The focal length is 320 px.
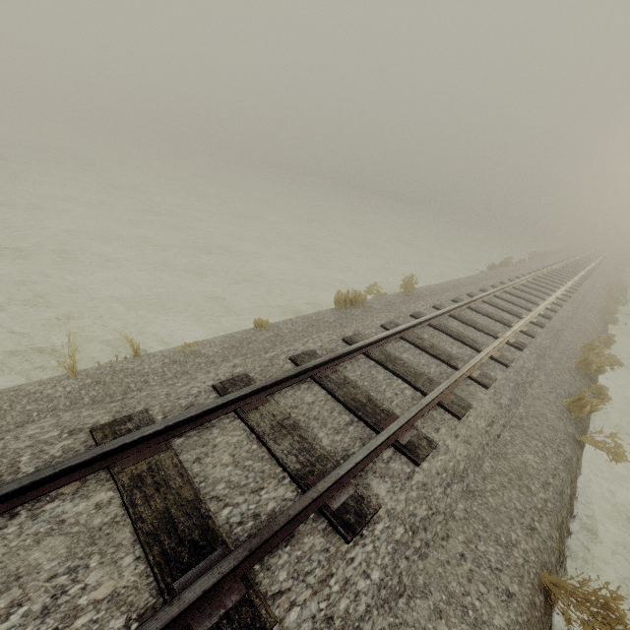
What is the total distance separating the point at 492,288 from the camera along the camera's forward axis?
13.0m

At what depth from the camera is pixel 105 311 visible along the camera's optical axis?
7.61 m

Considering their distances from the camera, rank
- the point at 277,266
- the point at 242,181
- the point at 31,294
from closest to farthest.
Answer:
the point at 31,294 < the point at 277,266 < the point at 242,181

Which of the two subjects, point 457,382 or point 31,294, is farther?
point 31,294

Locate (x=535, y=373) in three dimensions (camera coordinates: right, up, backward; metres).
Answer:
(5.04, -1.34, -7.22)

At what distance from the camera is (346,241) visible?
2094 centimetres

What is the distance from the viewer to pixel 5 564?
2279 mm

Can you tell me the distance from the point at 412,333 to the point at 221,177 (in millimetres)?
32855

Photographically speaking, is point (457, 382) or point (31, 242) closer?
point (457, 382)

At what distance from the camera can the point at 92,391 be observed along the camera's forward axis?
4.00 metres

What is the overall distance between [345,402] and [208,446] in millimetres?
1970

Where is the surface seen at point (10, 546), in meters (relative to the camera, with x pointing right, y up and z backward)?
(-2.30, -1.75, -2.38)

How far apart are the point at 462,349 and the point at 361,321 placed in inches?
93.0

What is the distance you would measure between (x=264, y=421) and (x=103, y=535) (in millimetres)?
1804

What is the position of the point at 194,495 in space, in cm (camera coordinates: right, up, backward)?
(-113, -169, -295)

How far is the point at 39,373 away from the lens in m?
5.47

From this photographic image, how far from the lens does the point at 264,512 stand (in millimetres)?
3023

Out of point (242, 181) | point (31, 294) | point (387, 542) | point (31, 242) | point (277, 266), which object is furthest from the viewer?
point (242, 181)

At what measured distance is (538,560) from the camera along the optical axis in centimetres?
344

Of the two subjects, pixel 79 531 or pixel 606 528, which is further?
pixel 606 528
